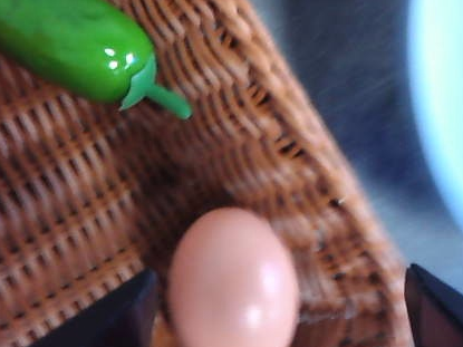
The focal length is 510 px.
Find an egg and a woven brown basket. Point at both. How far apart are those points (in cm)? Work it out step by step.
Egg: at (232, 295), depth ~ 16.1 cm
Woven brown basket: at (253, 103), depth ~ 17.6 cm
Difference across the image ~ 6.3 cm
Depth difference = 17.6 - 16.1 = 1.5 cm
Total distance = sqrt(difference across the image**2 + depth difference**2) = sqrt(6.3**2 + 1.5**2) = 6.5 cm
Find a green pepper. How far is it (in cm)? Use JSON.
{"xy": [30, 9], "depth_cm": 15.6}
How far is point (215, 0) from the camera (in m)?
0.168
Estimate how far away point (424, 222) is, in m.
0.280
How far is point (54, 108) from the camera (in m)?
0.183
